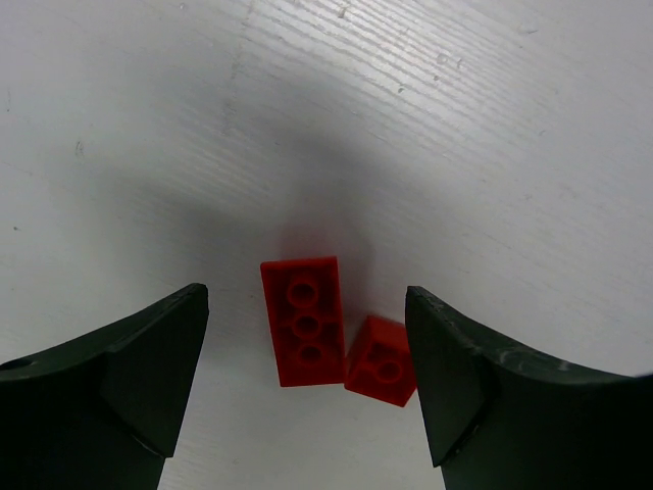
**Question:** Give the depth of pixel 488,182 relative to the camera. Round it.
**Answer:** About 17 centimetres

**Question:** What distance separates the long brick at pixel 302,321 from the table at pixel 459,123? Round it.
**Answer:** About 11 centimetres

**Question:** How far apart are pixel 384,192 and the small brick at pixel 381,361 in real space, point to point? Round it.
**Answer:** About 8 centimetres

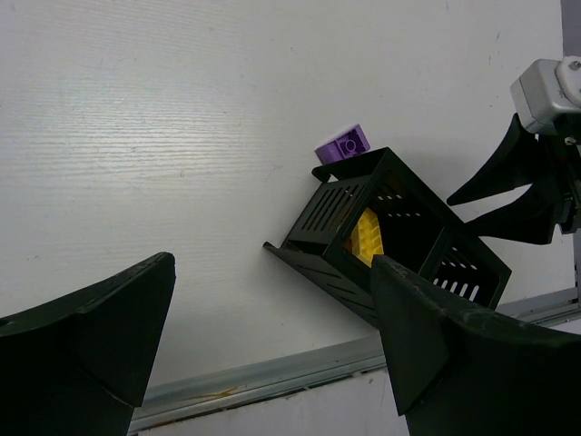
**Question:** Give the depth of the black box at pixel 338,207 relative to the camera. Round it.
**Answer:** About 31 centimetres

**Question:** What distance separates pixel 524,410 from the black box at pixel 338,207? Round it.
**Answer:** About 26 centimetres

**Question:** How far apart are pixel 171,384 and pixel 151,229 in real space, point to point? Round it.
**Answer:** About 15 centimetres

